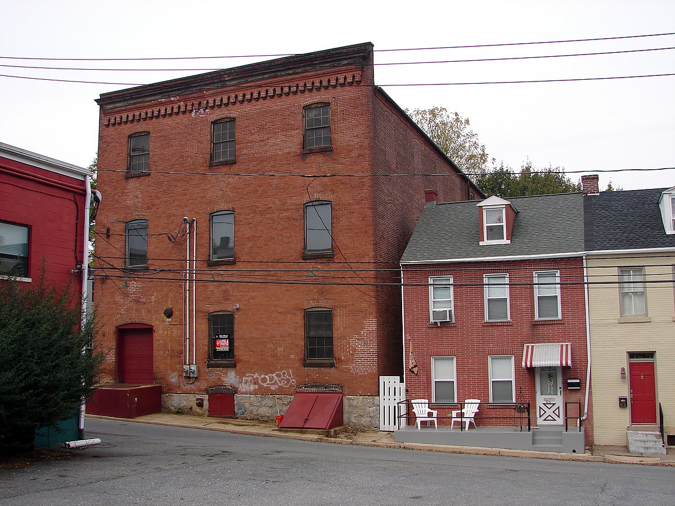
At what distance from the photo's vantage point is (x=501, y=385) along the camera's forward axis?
22.3m

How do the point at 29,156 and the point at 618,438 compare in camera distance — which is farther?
the point at 618,438

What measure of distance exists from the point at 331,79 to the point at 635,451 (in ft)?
50.7

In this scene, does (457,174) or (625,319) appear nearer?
(625,319)

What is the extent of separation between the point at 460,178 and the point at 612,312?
15519 mm

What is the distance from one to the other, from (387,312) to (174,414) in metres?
8.73

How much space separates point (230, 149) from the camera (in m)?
26.0

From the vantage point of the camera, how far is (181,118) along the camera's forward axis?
26.8 metres

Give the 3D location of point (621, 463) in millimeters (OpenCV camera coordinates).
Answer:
(7752, 5743, 18844)

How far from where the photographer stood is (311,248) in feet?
80.2

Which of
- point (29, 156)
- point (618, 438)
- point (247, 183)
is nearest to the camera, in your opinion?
point (29, 156)

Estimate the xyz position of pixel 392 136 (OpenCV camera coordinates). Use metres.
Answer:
(2.08, -4.38, 25.95)

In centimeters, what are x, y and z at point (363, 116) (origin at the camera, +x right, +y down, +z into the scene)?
(89, -475, 2397)

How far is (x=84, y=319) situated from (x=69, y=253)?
1959mm

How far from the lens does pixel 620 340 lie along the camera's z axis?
21438 mm

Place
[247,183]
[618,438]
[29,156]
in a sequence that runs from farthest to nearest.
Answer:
[247,183], [618,438], [29,156]

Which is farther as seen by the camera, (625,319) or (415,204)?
(415,204)

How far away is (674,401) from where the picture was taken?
20812 millimetres

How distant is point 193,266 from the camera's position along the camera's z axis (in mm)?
25844

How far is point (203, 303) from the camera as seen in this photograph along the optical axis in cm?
2561

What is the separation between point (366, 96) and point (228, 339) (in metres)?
9.96

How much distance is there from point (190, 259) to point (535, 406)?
13279mm

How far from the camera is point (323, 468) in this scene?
1554cm
